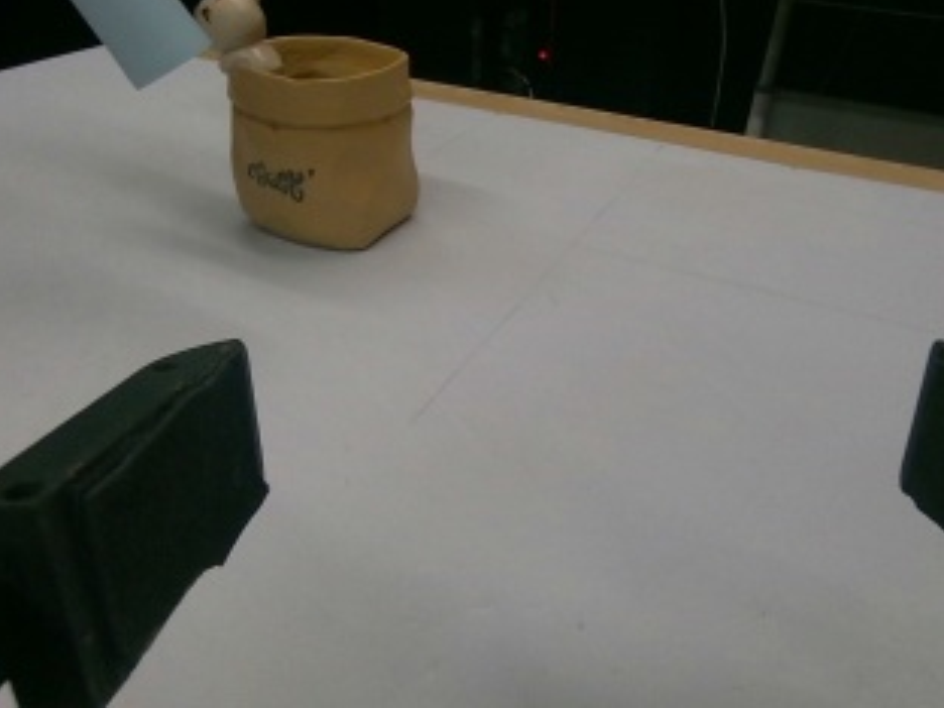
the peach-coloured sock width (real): not found
the pot width (real): 78 millimetres
